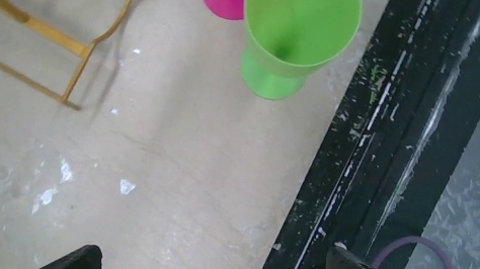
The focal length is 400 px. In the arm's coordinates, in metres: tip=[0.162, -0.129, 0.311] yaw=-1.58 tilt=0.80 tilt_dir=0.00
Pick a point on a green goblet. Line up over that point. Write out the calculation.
Green goblet: pixel (300, 14)
Where the gripper would land: (228, 202)
Offset right in the image: about 0.065 m
Offset up in the image: about 0.177 m
Image right, in the arm's axes = (cos(yaw), sin(yaw)) = (cos(-1.58), sin(-1.58)) = (-0.009, -1.000)
Image up, in the arm's axes = (-sin(yaw), cos(yaw)) = (1.000, -0.009)
Move = offset right * image right + offset up * image up = 0.065 * (-0.009, -1.000) + 0.177 * (1.000, -0.009) = (0.176, -0.067) m
Target = tip + move = (0.162, -0.129) + (0.176, -0.067) = (0.338, -0.196) m
Distance to move = sqrt(0.176^2 + (-0.067)^2) = 0.188 m
Lined up before the move (within 0.02 m)? 0.188 >= 0.02, so no
